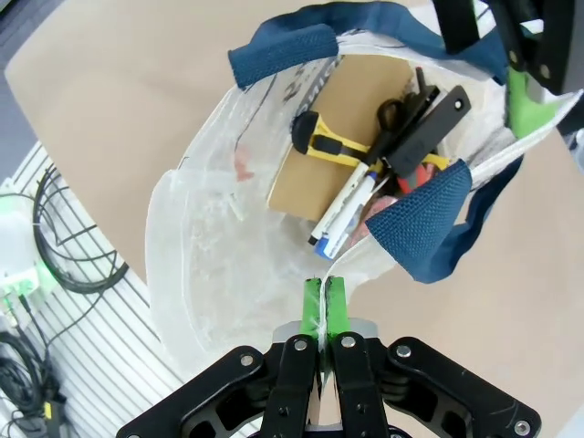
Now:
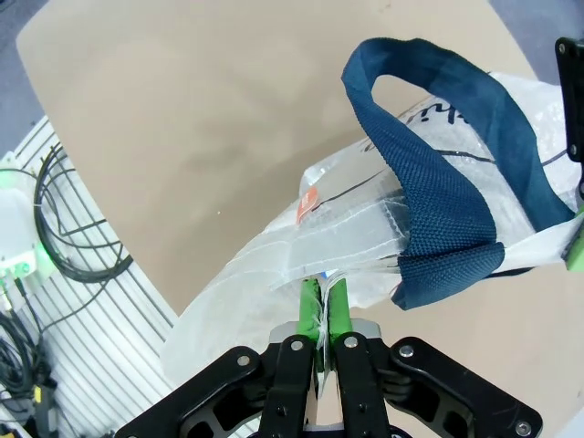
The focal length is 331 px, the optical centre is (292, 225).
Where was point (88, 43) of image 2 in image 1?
[69, 65]
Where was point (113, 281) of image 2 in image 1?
[111, 289]
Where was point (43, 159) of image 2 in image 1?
[38, 181]
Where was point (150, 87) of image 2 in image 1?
[125, 97]
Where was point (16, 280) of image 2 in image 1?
[20, 297]
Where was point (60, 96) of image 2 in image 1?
[47, 115]
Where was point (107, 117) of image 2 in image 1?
[89, 128]
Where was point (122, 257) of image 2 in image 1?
[118, 265]
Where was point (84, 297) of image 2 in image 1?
[84, 306]
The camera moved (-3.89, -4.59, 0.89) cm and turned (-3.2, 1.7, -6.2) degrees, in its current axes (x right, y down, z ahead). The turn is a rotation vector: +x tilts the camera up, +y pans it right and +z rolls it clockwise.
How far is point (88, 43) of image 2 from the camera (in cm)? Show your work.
In image 1: (69, 65)
Lens distortion: too large to triangulate
Estimated depth ≈ 32.7 cm
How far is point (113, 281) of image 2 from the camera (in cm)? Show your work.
In image 1: (111, 289)
Lens distortion: too large to triangulate
Estimated depth ≈ 50.8 cm
